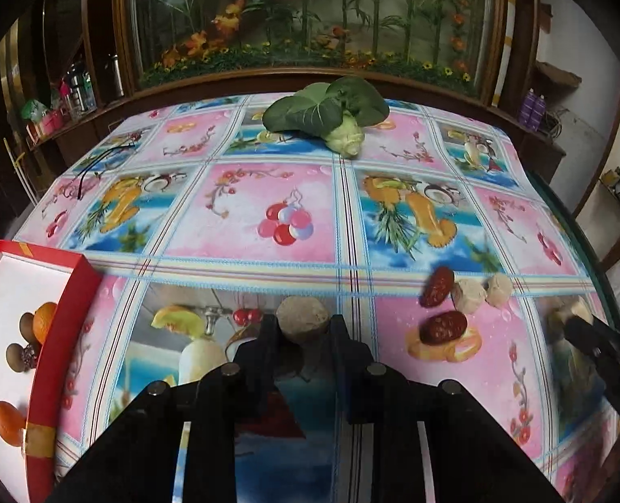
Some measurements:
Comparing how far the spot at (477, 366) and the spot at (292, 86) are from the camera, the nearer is the spot at (477, 366).
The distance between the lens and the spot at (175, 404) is 61 millimeters.
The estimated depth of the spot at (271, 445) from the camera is 87 millimeters.
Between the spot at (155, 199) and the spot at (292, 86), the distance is 934 millimeters.
